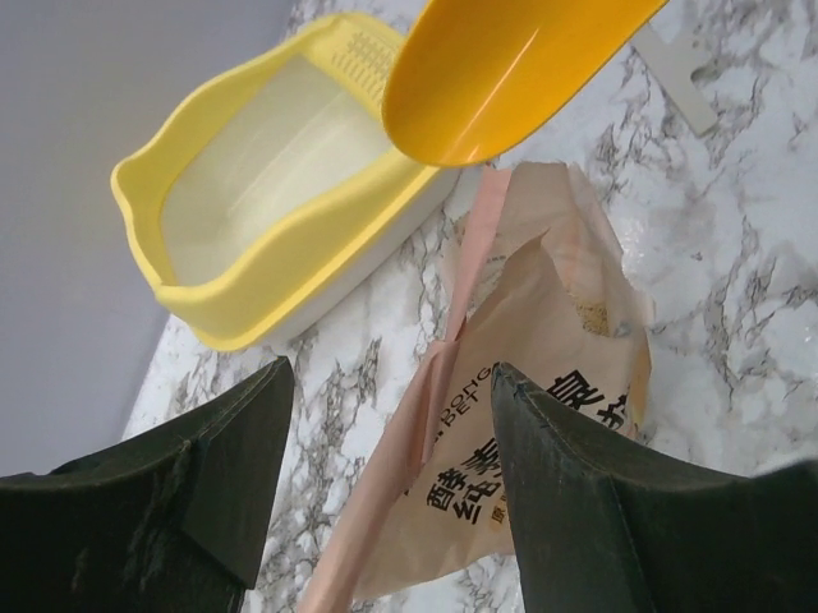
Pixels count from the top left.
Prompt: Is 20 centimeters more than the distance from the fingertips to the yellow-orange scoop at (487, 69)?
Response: Yes

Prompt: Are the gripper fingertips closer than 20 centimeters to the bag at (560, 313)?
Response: Yes

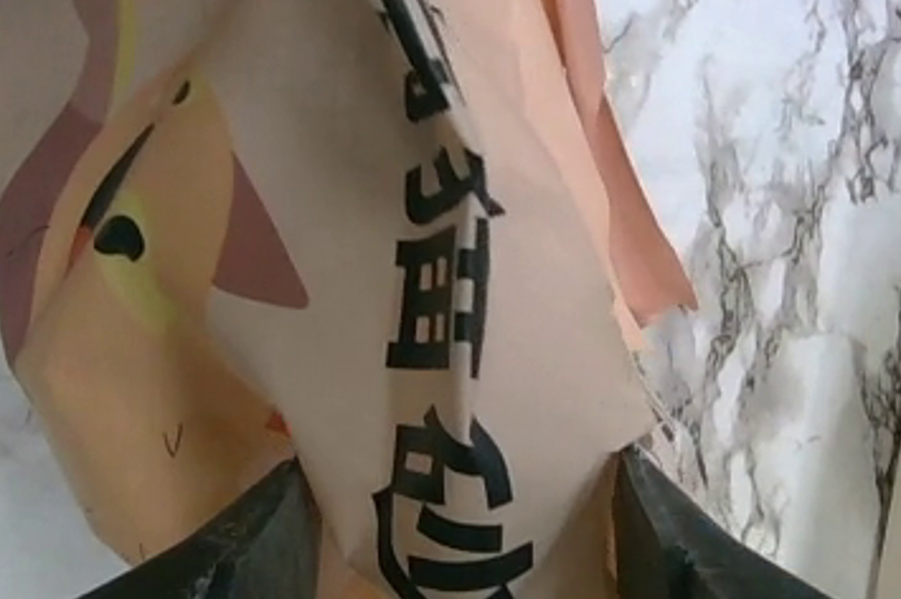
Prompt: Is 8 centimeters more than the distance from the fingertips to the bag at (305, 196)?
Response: Yes

